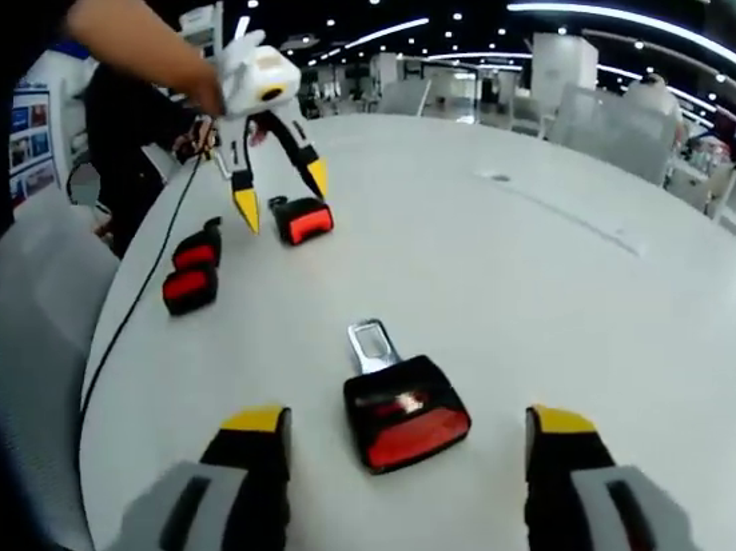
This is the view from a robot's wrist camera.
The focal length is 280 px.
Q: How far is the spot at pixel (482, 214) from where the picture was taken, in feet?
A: 1.0 feet
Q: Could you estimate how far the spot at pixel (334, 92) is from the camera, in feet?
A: 17.8 feet
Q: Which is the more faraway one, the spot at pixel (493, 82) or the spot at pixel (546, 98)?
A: the spot at pixel (493, 82)
